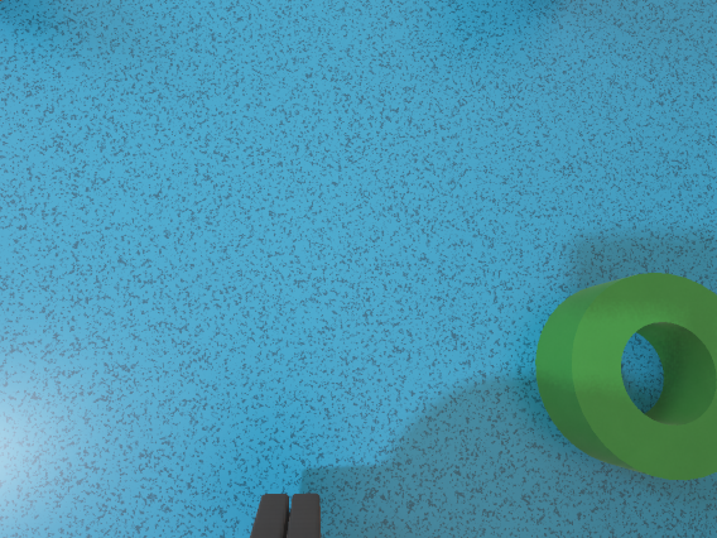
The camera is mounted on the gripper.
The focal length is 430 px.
Operator: What lateral and vertical jog brings the TCP onto the line toward the roll of tape @ 597,388?
Robot: Right: 9.3 centimetres, then up: 4.0 centimetres.
Operator: Tool tip moves 3.7 centimetres along its heading. Still short of point 593,95 afterwards?
Robot: Yes.
Operator: distance from camera to the roll of tape @ 597,388?
Robot: 13.3 centimetres.
Operator: Move the end effector until it points at point 593,95 — how far in each direction, sideways and vertical?
Robot: Right: 11.6 centimetres, then up: 14.7 centimetres.
Operator: Next target point 688,445: what gripper-frame move gets the fingertips there?
Robot: Right: 12.1 centimetres, then up: 2.3 centimetres, then forward: 1.2 centimetres.
